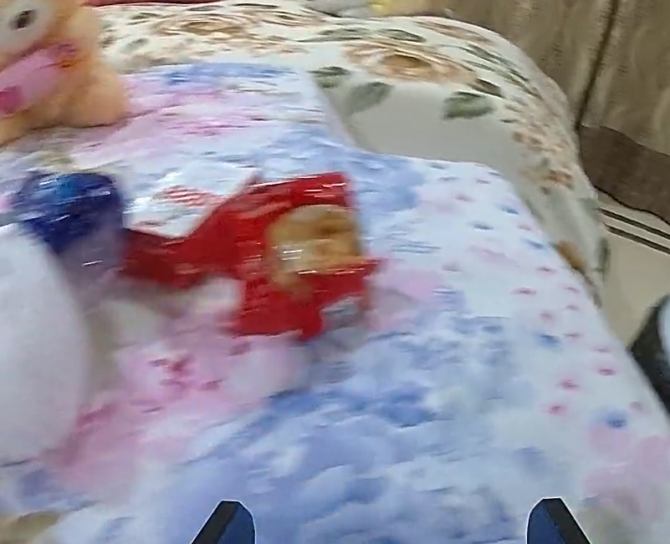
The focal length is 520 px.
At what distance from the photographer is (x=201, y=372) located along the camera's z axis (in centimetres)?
20.6

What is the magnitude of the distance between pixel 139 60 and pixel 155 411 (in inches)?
26.67

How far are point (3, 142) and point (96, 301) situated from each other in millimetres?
290

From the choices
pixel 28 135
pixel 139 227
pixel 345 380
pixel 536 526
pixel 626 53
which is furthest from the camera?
pixel 626 53

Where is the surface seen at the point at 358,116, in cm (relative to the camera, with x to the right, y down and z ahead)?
(2.6, -20.2, 64.7)

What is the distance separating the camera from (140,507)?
15.2cm

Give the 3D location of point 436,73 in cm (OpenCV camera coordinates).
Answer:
(12.7, -27.2, 65.1)

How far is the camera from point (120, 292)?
24.5 cm

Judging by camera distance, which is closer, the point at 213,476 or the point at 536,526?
the point at 536,526

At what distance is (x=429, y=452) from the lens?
18.1 centimetres

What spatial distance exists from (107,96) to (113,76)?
0.02m

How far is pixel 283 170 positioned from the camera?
0.36 metres

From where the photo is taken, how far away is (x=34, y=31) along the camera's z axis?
348 mm

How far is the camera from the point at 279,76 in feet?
1.87

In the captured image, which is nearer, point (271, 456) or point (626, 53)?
point (271, 456)

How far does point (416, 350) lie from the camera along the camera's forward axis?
225 mm

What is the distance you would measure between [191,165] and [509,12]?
155.4 centimetres

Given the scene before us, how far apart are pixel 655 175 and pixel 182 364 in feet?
6.03

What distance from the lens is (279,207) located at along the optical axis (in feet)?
0.72

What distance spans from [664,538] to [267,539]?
150 millimetres

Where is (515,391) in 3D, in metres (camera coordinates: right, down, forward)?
(0.078, 0.050, 0.209)

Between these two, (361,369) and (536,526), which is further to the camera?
(361,369)

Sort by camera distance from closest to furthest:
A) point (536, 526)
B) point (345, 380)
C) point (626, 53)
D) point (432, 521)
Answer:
point (536, 526)
point (432, 521)
point (345, 380)
point (626, 53)
